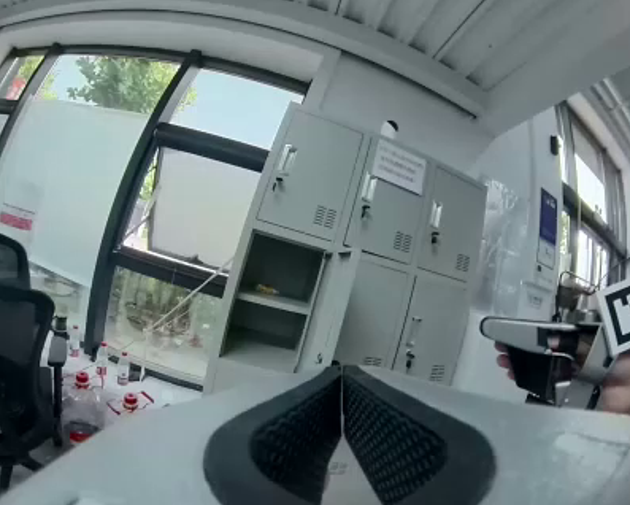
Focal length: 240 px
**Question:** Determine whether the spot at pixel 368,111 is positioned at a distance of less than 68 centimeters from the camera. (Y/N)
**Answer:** N

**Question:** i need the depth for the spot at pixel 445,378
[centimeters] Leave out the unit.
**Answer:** 82.4

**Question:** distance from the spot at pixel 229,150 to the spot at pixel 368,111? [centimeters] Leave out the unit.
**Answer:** 91.0

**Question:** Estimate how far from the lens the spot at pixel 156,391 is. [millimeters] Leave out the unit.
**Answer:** 1187

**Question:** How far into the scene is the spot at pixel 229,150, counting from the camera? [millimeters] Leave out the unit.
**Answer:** 1440

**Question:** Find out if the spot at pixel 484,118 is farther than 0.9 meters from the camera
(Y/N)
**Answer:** Y

